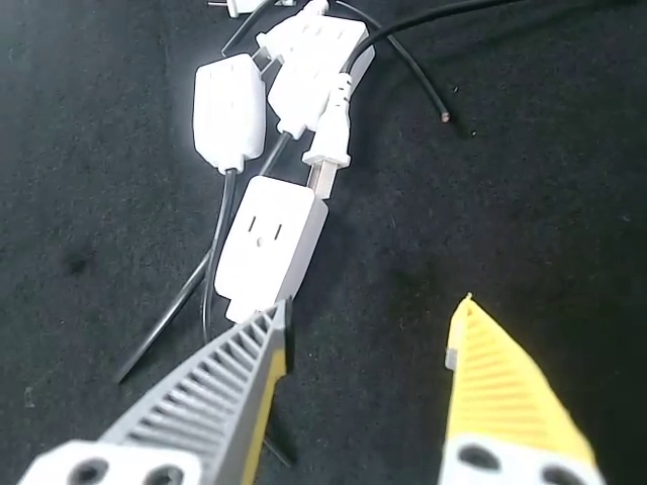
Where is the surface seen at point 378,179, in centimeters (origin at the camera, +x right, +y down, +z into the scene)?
(2.8, -2.4, 19.2)

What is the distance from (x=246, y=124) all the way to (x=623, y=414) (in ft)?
0.567

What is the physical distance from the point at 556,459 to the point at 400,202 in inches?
4.74

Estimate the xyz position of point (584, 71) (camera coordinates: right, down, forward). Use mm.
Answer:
(107, -65, 180)

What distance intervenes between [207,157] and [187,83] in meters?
0.067

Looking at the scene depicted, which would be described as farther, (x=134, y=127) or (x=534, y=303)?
(x=134, y=127)

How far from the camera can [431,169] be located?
186mm

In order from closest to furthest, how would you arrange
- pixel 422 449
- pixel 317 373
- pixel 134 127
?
pixel 422 449 → pixel 317 373 → pixel 134 127

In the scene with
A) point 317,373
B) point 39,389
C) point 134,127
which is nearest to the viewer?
point 317,373

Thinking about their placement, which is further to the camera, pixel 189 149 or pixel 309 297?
pixel 189 149

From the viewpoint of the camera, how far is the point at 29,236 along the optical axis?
24.9 centimetres

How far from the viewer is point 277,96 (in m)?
0.204

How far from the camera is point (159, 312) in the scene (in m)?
0.203

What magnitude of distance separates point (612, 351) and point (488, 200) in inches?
2.50

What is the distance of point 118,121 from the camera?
10.19 inches

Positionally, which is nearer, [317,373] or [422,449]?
[422,449]

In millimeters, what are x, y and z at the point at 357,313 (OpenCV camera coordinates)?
(17, 29, 174)

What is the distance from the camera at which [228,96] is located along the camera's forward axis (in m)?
0.207

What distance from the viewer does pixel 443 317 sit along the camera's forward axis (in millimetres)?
163

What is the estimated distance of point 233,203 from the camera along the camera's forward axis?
8.02 inches

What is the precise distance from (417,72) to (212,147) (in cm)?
9.6

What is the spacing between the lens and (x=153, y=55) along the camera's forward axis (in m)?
0.270

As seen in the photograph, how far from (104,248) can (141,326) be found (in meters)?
0.050
